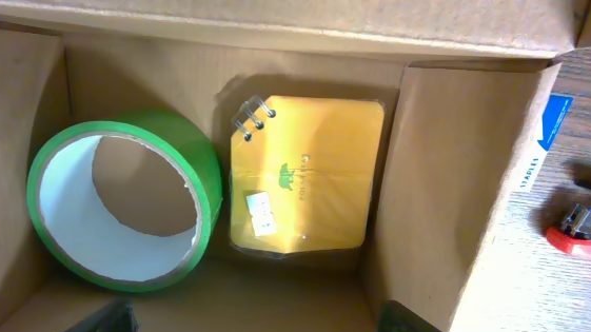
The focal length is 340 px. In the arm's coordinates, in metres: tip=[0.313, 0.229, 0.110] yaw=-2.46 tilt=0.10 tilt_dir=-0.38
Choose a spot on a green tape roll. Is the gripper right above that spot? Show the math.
Green tape roll: at (127, 259)
Spot straight below the gripper: (266, 198)
Error right in the picture ≈ -0.078 m
Error up in the picture ≈ -0.039 m
Picture right, in the arm's axes = (cos(yaw), sin(yaw)) = (cos(-2.46), sin(-2.46)) = (-0.777, -0.630)
Picture up, in the arm's axes = (-sin(yaw), cos(yaw)) = (0.630, -0.777)
Move = error right × picture right + error up × picture up = -0.078 × (-0.777, -0.630) + (-0.039) × (0.630, -0.777) = (0.036, 0.079) m
Target = tip + move = (0.313, 0.229) + (0.036, 0.079) = (0.349, 0.308) m
Distance to move = √(0.036² + 0.079²) = 0.087 m
Lined up (within 0.02 m)? 0.087 ≥ 0.02, so no
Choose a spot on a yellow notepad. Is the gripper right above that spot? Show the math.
Yellow notepad: at (303, 164)
Spot straight below the gripper: (266, 198)
Error right in the picture ≈ 0.020 m
Error up in the picture ≈ 0.016 m
Picture right, in the arm's axes = (cos(yaw), sin(yaw)) = (cos(-2.46), sin(-2.46)) = (-0.777, -0.630)
Picture up, in the arm's axes = (-sin(yaw), cos(yaw)) = (0.630, -0.777)
Move = error right × picture right + error up × picture up = 0.020 × (-0.777, -0.630) + 0.016 × (0.630, -0.777) = (-0.005, -0.025) m
Target = tip + move = (0.313, 0.229) + (-0.005, -0.025) = (0.308, 0.204) m
Distance to move = √((-0.005)² + (-0.025)²) = 0.025 m
Lined up (within 0.02 m)? 0.025 ≥ 0.02, so no
